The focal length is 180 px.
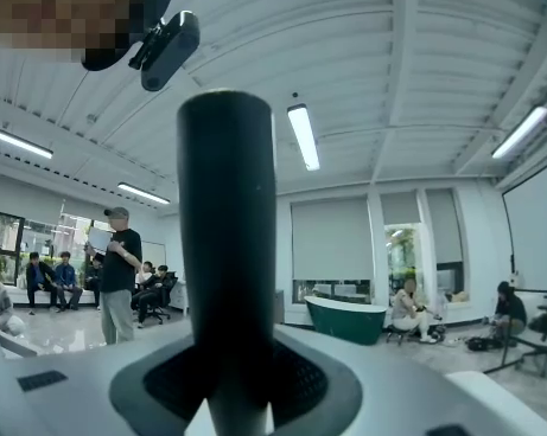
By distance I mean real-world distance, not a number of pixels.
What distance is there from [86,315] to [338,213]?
516.5cm

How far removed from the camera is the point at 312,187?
3.340 metres

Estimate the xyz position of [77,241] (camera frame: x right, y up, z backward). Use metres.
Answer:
(-4.377, -0.438, -2.593)

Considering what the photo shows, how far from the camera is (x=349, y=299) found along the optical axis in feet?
10.000

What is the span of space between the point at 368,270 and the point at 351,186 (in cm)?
157.1

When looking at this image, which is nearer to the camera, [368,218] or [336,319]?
[336,319]

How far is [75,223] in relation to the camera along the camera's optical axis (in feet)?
8.443

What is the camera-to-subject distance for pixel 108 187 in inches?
117.74

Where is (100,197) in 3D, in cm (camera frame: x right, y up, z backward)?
(-400.2, 58.7, -303.9)

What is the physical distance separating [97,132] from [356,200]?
430.3cm

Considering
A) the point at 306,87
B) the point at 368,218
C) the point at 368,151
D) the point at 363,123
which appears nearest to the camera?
the point at 306,87

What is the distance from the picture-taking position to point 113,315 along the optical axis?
3.413 ft

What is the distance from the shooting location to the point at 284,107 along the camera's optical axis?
1827 mm

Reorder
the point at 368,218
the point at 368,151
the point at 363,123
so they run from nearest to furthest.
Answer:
1. the point at 363,123
2. the point at 368,151
3. the point at 368,218

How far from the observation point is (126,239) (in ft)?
4.125

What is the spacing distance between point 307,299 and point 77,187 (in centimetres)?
518.7

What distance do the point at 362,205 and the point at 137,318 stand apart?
15.615 feet

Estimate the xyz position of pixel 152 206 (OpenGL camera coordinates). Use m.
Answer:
(-3.292, 0.365, -4.235)

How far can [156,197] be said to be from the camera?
300.0 cm

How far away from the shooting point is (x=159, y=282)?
2.849 metres

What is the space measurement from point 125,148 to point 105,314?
7.450ft

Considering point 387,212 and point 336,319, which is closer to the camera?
point 336,319

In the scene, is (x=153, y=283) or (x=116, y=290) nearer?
(x=116, y=290)
